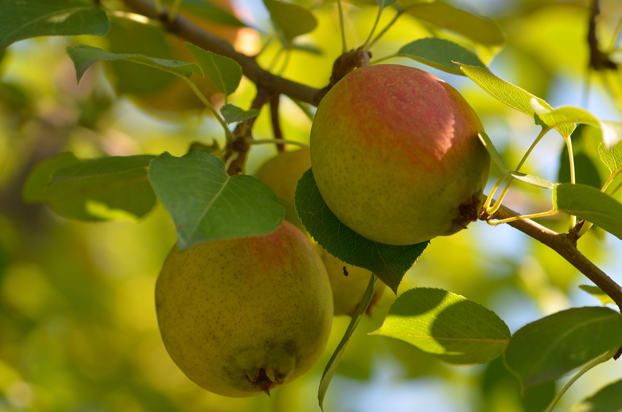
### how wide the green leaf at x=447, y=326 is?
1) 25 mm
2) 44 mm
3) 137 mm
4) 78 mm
1

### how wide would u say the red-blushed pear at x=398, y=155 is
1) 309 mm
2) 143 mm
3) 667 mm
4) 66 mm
4

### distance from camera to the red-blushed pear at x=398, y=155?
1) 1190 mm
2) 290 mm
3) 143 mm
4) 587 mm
2

